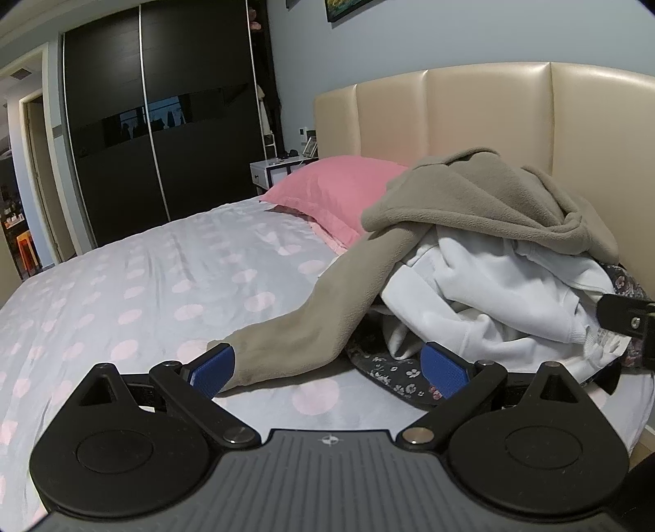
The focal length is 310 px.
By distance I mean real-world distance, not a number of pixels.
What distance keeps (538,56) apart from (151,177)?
251.6cm

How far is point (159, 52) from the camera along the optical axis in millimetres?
1632

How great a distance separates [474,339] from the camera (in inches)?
11.60

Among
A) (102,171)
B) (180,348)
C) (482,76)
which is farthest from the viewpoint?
(102,171)

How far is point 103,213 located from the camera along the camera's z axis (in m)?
1.93

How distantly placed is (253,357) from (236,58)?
2491mm

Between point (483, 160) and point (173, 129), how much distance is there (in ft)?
7.75

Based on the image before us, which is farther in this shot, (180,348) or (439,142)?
(439,142)

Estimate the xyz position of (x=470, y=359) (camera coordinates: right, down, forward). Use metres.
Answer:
(0.157, 0.099, 0.299)

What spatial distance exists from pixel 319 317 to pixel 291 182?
0.79 metres

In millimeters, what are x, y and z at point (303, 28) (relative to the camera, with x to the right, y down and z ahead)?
(-174, -1645, 1556)

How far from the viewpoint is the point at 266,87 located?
2.20 metres

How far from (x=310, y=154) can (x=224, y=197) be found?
92.7 centimetres

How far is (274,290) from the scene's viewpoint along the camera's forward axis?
2.280ft

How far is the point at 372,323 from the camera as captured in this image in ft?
1.74

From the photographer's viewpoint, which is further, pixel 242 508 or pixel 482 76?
pixel 482 76

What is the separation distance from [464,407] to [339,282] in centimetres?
39.6

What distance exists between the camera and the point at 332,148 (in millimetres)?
1566

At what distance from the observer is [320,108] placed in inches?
61.17

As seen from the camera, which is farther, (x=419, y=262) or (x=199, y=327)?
(x=199, y=327)

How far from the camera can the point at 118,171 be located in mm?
1877

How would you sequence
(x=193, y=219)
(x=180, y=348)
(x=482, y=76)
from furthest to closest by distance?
(x=193, y=219)
(x=482, y=76)
(x=180, y=348)

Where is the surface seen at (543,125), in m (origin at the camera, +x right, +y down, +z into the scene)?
(0.555, -0.376, 0.568)
